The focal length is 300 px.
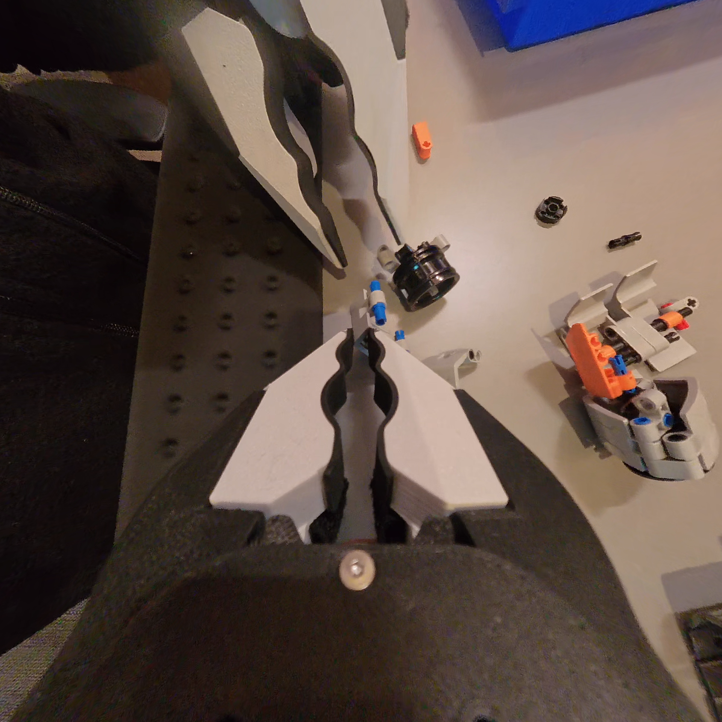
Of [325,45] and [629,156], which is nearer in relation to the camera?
[325,45]

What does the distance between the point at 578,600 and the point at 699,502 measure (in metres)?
0.168

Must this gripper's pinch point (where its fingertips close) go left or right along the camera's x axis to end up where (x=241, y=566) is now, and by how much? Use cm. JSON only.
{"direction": "left", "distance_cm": 2.0}

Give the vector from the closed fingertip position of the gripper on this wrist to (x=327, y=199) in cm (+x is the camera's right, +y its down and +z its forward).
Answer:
(-2.2, -9.1, 4.5)

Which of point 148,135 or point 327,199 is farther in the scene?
point 148,135

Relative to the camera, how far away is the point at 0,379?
0.395ft

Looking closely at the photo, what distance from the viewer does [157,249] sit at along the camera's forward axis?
0.567 ft

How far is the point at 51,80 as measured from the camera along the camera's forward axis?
404 millimetres

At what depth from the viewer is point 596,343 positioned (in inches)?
5.49

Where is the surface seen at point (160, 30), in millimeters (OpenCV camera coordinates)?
(-74, -122, 111)

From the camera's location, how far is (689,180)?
18.7 cm

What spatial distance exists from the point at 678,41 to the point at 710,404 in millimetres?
250

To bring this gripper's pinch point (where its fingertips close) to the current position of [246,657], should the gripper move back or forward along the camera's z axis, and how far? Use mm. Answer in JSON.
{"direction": "back", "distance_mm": 112}

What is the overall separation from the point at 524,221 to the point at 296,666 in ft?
0.731

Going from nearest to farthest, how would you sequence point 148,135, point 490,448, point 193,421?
1. point 490,448
2. point 193,421
3. point 148,135

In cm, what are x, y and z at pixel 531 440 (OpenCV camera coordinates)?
(9.0, 4.2, 16.0)

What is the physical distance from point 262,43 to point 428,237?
0.383 feet

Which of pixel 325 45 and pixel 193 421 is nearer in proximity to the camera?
pixel 325 45

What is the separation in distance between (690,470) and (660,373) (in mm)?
73

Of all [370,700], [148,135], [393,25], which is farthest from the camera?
[148,135]

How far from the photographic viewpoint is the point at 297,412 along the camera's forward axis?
0.281ft

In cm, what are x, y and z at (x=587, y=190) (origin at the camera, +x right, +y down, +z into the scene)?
(14.2, -10.7, 18.9)

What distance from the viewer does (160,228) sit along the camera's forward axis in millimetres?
176

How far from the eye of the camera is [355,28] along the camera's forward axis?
0.103m

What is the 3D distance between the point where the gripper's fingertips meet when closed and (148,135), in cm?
45.7

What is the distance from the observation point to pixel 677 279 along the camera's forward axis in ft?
0.571

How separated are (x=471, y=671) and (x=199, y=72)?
18.6cm
